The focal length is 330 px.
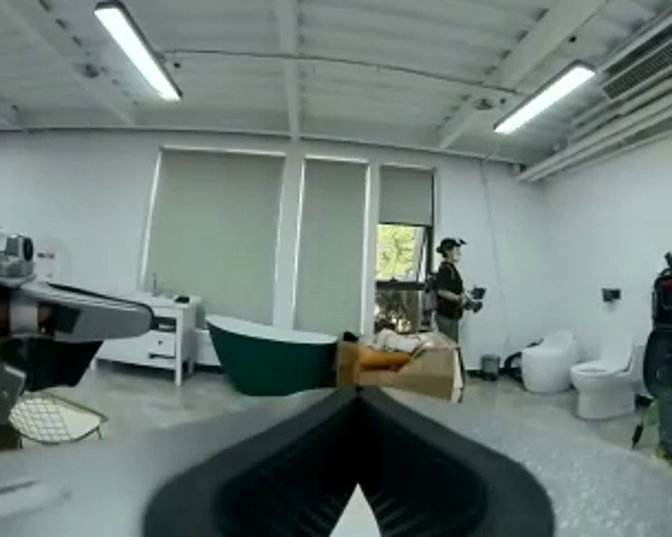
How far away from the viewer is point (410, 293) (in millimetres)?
3911

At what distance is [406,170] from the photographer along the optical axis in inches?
150.39

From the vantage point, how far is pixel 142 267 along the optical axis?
11.624ft

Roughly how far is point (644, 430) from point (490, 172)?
10.340ft

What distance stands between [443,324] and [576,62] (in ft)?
8.283

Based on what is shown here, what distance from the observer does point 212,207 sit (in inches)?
143.42

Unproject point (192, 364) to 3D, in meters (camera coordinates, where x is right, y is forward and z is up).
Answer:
(-1.517, 3.410, -1.028)

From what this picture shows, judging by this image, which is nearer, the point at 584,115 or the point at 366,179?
the point at 584,115

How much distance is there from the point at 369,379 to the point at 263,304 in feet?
5.446

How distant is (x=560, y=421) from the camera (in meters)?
2.307

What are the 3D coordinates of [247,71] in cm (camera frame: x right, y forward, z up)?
(-78.1, 254.6, 167.1)

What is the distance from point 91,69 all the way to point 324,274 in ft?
9.598

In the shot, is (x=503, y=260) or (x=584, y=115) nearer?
(x=584, y=115)

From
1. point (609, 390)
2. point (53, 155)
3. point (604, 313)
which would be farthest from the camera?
point (53, 155)

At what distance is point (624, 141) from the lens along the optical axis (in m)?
2.351

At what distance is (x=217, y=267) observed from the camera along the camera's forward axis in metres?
3.617

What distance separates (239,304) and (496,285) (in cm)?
295.5

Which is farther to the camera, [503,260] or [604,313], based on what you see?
[503,260]

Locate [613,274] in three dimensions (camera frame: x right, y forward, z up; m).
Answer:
(2.716, 2.682, -0.111)

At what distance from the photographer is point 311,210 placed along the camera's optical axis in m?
3.704

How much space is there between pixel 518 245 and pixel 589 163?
1.260 m

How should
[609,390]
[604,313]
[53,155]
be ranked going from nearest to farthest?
[609,390] → [604,313] → [53,155]

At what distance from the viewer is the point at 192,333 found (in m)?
3.378
